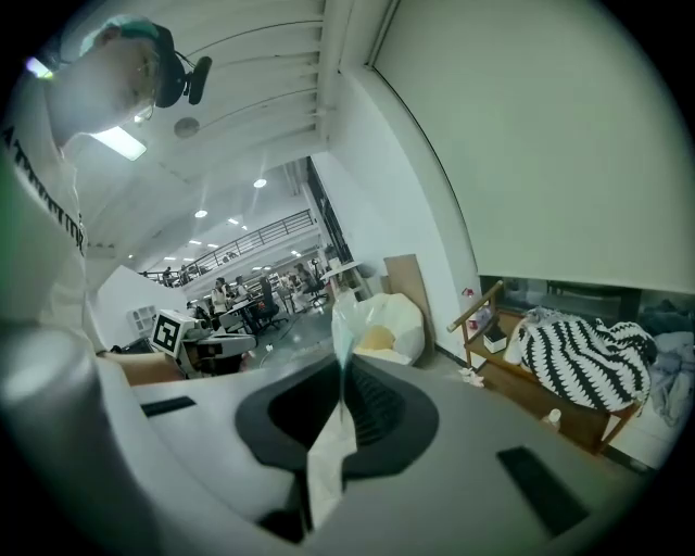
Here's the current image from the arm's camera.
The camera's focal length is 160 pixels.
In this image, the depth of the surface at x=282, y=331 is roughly 118.3 inches.
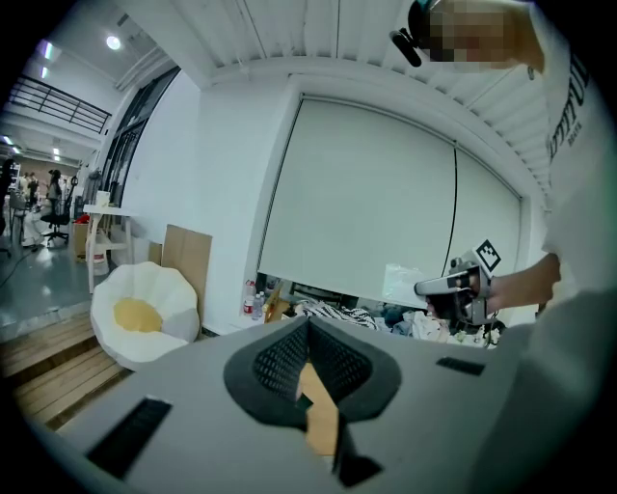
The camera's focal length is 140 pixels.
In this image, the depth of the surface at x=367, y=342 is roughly 2.5 inches.
